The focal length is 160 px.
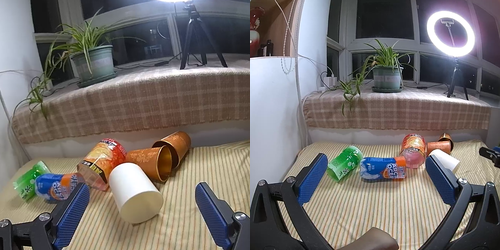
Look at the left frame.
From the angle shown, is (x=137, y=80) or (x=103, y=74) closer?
(x=137, y=80)

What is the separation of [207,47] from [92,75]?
86.8 cm

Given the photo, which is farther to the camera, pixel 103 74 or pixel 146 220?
pixel 103 74

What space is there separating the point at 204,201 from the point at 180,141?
0.26m

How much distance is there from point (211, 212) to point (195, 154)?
31.3 centimetres

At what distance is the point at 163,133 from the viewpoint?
0.41m

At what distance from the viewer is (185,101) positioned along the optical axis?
0.36 metres

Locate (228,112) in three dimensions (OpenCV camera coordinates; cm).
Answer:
(25.6, -3.7, 33.5)

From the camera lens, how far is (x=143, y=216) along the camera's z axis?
228mm

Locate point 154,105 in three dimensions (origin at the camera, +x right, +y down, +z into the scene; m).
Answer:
(0.070, -0.048, 0.382)

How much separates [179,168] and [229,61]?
415 mm

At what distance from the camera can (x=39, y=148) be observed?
571mm

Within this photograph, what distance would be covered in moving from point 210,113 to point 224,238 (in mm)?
353

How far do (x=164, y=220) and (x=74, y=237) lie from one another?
0.561 ft

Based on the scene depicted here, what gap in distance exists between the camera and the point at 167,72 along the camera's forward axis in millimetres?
385

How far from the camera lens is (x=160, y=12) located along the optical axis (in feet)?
2.81

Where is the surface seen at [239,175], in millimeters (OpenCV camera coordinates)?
(227, 96, 245)

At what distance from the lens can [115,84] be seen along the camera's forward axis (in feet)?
1.28

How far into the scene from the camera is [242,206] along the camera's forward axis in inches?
7.35

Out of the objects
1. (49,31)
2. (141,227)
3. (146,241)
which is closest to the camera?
(146,241)

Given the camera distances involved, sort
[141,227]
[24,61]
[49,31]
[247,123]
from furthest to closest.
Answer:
[49,31] > [24,61] > [247,123] > [141,227]

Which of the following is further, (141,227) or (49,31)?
(49,31)

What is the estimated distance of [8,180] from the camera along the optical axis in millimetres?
499
